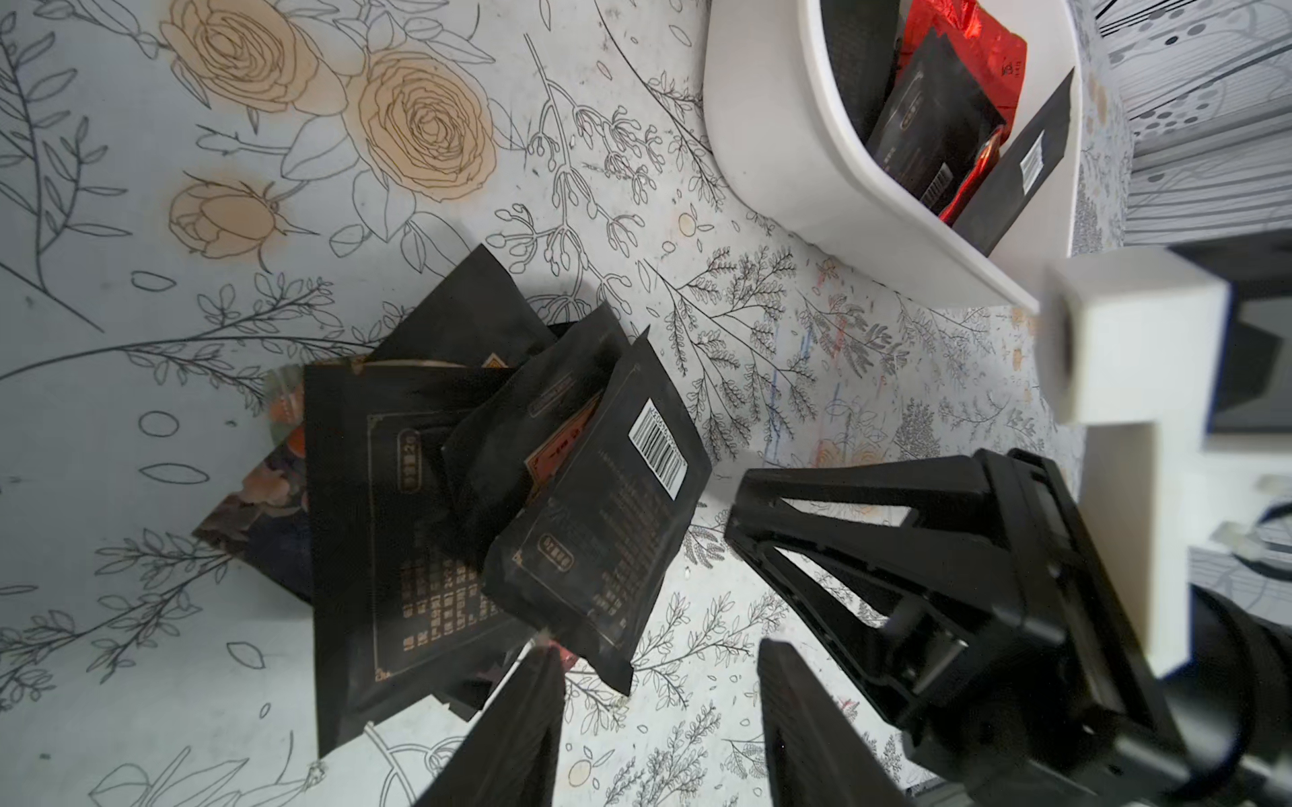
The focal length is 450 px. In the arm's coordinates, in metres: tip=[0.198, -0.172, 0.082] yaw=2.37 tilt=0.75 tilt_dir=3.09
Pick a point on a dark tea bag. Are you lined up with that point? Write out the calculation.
Dark tea bag: at (505, 449)
Where the gripper would land if it went straight down: (572, 599)
Offset right in the image ≈ -0.018 m
Offset up in the image ≈ 0.040 m
Image right, in the arm's axes = (cos(yaw), sin(yaw)) = (cos(2.37), sin(2.37)) = (-0.717, 0.697)
Image up, in the arm's axes = (-sin(yaw), cos(yaw)) = (-0.697, -0.717)
Move = offset right · image right + offset up · image up = -0.018 · (-0.717, 0.697) + 0.040 · (-0.697, -0.717) = (-0.015, -0.041) m
Target = tip + move = (0.198, -0.172) + (-0.015, -0.041) = (0.183, -0.213) m
Distance to move = √((-0.015)² + (-0.041)²) = 0.044 m
Lined up (within 0.02 m)? 0.044 ≥ 0.02, so no
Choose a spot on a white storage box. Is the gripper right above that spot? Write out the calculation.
White storage box: at (796, 163)
Where the gripper would land if it went straight down: (572, 599)
Offset right in the image ≈ 0.080 m
Offset up in the image ≈ 0.131 m
Image right, in the arm's axes = (cos(yaw), sin(yaw)) = (cos(2.37), sin(2.37)) = (-0.717, 0.697)
Image up, in the arm's axes = (-sin(yaw), cos(yaw)) = (-0.697, -0.717)
Move = offset right · image right + offset up · image up = 0.080 · (-0.717, 0.697) + 0.131 · (-0.697, -0.717) = (-0.149, -0.038) m
Target = tip + move = (0.198, -0.172) + (-0.149, -0.038) = (0.049, -0.210) m
Distance to move = √((-0.149)² + (-0.038)²) = 0.154 m
Lined up (within 0.02 m)? 0.154 ≥ 0.02, so no
